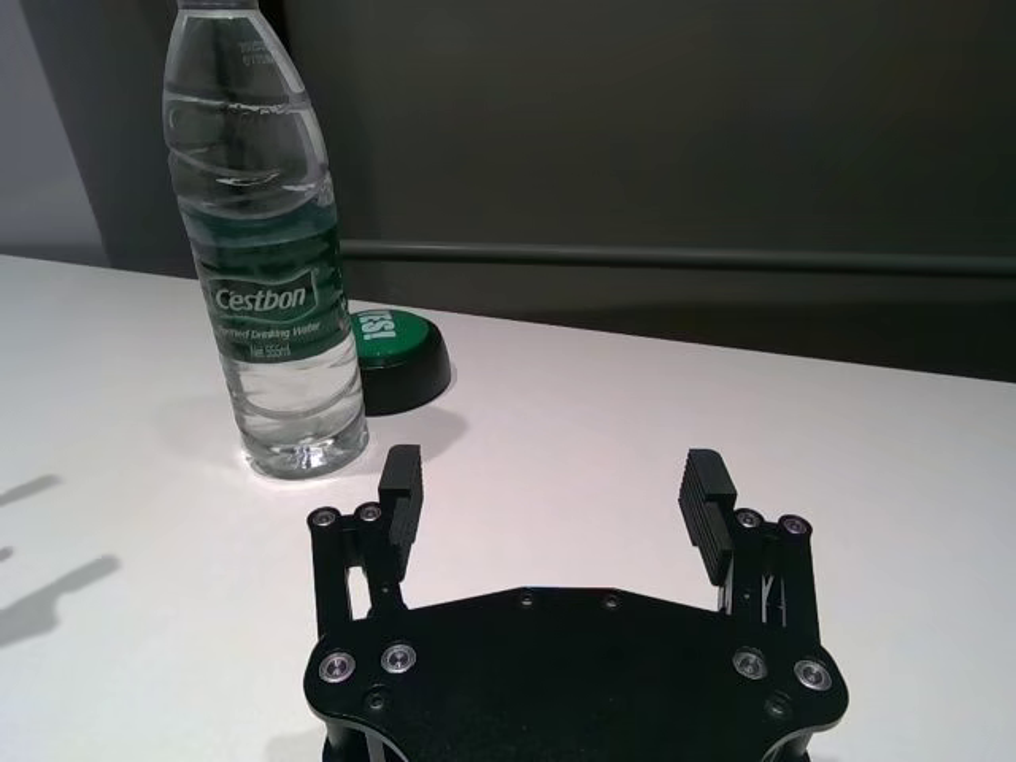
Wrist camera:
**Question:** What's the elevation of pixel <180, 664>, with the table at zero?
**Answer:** 0.0 centimetres.

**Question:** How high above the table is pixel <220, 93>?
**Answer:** 17.4 centimetres.

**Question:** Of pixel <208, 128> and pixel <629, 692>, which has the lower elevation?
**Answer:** Pixel <629, 692>.

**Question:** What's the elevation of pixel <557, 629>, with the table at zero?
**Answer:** 10.8 centimetres.

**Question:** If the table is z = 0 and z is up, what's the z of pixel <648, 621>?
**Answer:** 10.7 centimetres.

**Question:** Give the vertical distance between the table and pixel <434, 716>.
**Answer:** 10.8 centimetres.

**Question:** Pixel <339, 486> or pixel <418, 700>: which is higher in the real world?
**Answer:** Pixel <418, 700>.

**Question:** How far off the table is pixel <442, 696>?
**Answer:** 10.8 centimetres.

